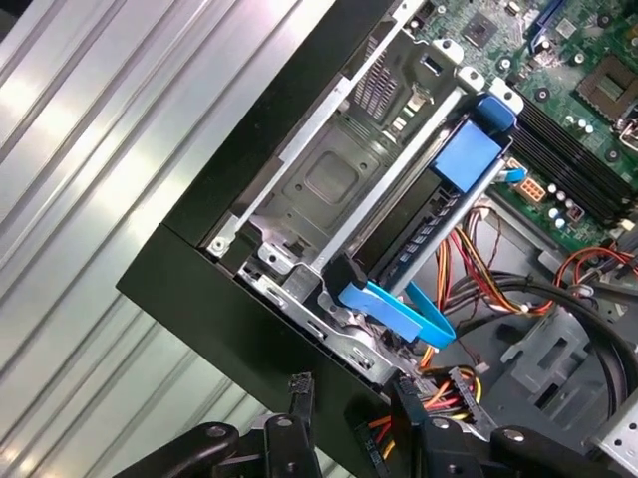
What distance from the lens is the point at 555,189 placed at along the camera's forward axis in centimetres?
31.7

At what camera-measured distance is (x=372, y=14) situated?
164 millimetres

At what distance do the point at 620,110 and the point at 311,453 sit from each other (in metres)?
0.369

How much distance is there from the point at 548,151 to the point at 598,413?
0.196 m

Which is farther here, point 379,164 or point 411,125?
point 379,164

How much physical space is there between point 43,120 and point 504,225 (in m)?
0.408

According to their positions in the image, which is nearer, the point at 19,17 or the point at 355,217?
the point at 355,217

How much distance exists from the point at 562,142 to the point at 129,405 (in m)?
0.438

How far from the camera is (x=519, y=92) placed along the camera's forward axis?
31.5 centimetres

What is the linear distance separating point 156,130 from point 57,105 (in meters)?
0.089

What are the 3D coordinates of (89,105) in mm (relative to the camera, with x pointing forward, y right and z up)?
(338, -199, 120)

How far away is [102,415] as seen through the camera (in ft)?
1.177

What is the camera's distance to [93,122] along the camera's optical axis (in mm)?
339

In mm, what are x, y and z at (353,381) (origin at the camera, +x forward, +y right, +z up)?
(172, 15, -60)

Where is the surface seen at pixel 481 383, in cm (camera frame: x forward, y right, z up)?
(33.6, 14.0, -12.0)

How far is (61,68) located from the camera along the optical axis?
336mm

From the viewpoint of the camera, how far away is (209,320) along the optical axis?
0.565 ft

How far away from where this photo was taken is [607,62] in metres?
0.315

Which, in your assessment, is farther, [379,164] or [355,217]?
[379,164]

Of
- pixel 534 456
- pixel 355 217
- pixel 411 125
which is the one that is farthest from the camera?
pixel 411 125

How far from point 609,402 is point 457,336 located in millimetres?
131

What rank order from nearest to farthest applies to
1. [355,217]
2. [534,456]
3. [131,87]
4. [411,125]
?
[534,456], [355,217], [411,125], [131,87]

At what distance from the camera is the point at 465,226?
1.033 ft
